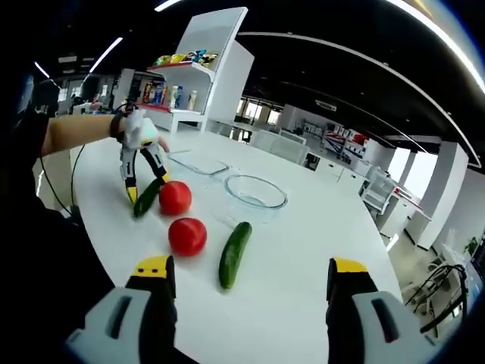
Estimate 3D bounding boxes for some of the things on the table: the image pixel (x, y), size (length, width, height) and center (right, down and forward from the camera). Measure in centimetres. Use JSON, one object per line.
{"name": "red tomato", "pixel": [187, 236], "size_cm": [6.0, 3.9, 5.6], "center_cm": [-9.2, 9.7, 23.7]}

